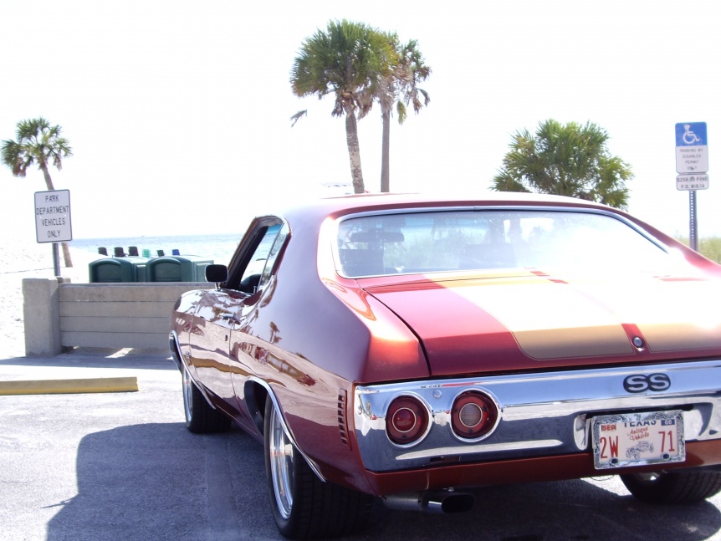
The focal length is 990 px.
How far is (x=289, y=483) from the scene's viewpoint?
416 centimetres

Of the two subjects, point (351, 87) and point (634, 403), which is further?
point (351, 87)

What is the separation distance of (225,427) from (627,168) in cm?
2227

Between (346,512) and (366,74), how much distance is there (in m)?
26.1

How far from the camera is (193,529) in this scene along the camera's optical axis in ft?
14.8

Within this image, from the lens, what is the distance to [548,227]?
14.6 feet

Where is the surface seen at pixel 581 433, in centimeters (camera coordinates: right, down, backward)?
(74, 54, -325)

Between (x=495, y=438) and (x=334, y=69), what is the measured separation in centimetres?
2704

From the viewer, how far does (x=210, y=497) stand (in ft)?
16.8

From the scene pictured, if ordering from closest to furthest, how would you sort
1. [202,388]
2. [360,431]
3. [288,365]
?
1. [360,431]
2. [288,365]
3. [202,388]

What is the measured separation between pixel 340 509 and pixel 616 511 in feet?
4.60

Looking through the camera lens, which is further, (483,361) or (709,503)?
(709,503)

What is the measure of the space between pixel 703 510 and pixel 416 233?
1914 mm

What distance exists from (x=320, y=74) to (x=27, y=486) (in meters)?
24.8

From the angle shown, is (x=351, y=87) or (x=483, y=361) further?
(x=351, y=87)

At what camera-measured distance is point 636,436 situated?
10.8 ft

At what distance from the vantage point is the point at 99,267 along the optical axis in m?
15.2

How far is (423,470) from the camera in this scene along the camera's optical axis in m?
3.18

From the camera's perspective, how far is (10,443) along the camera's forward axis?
269 inches

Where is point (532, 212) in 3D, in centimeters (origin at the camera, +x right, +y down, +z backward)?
(79, -26, -452)

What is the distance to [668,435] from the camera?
333cm

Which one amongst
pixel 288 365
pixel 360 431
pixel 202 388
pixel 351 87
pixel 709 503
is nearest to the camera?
pixel 360 431

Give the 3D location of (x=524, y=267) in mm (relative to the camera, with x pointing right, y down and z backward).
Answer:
(691, -11, -4156)
